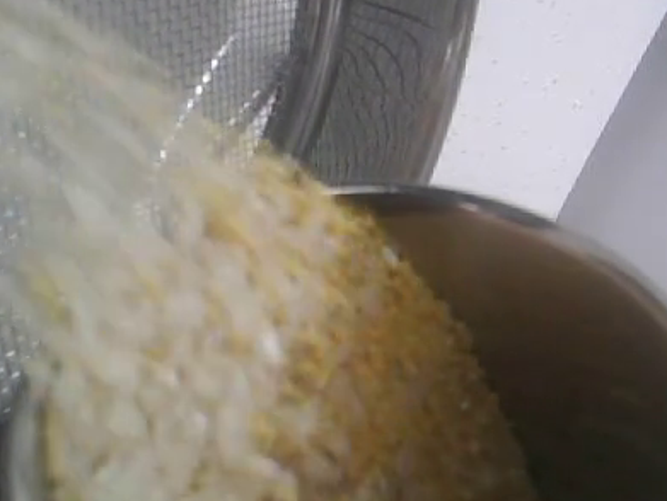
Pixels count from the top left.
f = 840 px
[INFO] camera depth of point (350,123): 24 centimetres
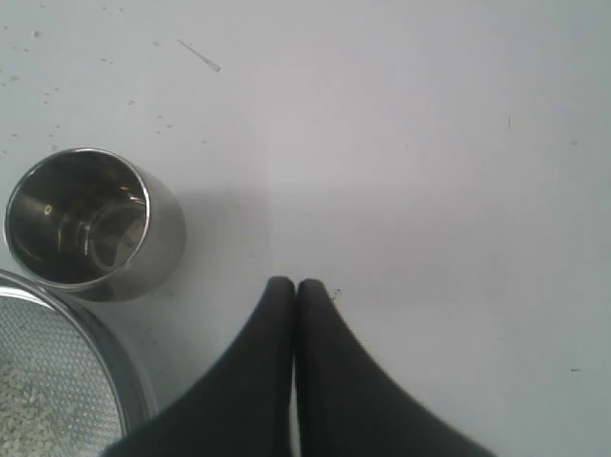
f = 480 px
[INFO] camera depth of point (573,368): 29 centimetres
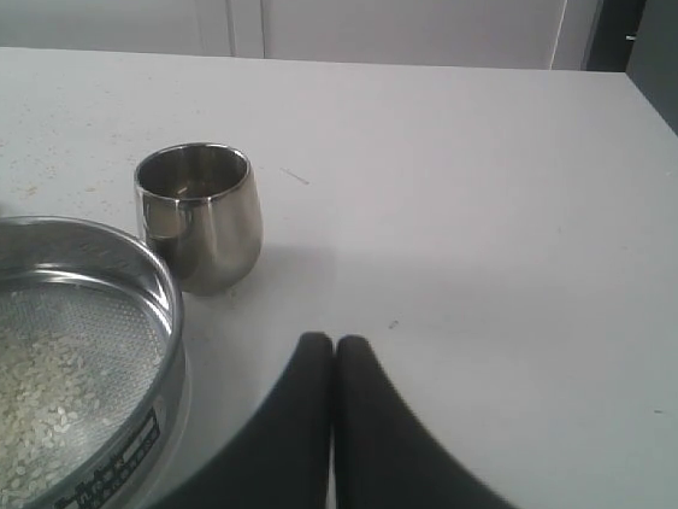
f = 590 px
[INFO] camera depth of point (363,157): 54 centimetres
